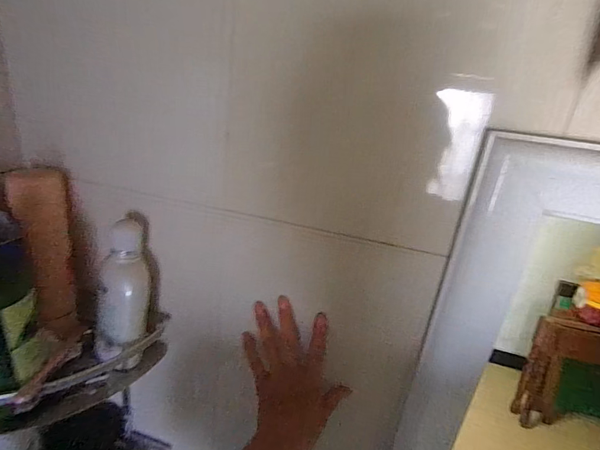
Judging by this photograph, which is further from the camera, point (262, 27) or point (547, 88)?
point (262, 27)

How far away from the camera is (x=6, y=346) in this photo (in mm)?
347

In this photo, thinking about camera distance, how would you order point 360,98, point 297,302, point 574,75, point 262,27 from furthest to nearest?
point 297,302, point 360,98, point 262,27, point 574,75

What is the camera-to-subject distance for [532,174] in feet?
1.053

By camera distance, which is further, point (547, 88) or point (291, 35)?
point (291, 35)

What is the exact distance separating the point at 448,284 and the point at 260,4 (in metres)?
0.324

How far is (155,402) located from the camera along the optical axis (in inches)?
23.40

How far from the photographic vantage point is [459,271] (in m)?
0.365

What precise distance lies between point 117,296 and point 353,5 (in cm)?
40.9

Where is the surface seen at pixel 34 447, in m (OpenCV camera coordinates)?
(-0.365, 0.304, 0.492)

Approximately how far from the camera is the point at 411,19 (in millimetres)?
367

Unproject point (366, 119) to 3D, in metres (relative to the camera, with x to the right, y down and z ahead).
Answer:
(0.072, -0.115, 0.411)

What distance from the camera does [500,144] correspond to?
12.58 inches

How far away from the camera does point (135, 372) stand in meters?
0.460

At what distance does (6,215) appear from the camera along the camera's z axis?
39.8 cm

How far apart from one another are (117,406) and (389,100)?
0.605 m

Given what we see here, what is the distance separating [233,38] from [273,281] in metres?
0.269

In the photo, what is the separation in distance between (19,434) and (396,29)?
66.4 centimetres

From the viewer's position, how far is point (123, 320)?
44.1 cm

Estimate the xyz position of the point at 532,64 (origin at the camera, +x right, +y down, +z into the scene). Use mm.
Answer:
(191, -133, 319)

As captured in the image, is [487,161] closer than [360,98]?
Yes

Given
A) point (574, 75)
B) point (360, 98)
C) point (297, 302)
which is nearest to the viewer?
point (574, 75)

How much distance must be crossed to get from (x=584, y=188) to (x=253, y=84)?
12.13 inches
